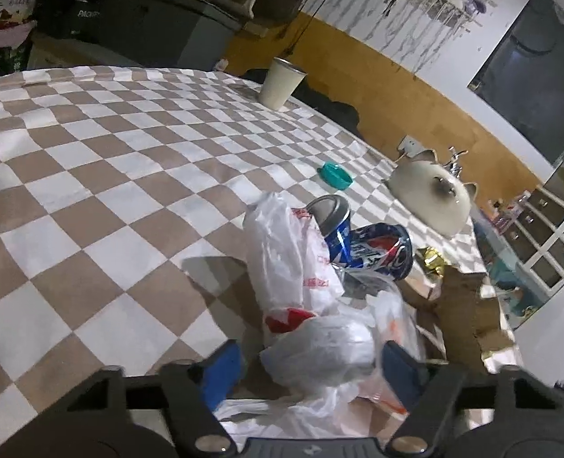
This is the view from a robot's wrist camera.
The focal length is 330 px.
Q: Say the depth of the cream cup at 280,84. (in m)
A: approx. 0.651 metres
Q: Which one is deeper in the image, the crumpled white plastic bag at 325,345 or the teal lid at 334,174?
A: the teal lid
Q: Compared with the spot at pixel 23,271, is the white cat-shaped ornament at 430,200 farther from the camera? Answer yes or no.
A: yes
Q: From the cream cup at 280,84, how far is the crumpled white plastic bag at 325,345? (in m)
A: approx. 0.628 metres
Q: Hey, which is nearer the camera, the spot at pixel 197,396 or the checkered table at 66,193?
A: the spot at pixel 197,396
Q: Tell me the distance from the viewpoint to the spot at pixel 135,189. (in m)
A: approx. 0.234 metres
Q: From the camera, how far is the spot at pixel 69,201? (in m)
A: approx. 0.188 metres
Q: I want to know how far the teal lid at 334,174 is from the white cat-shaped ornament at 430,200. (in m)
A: approx. 0.214 metres
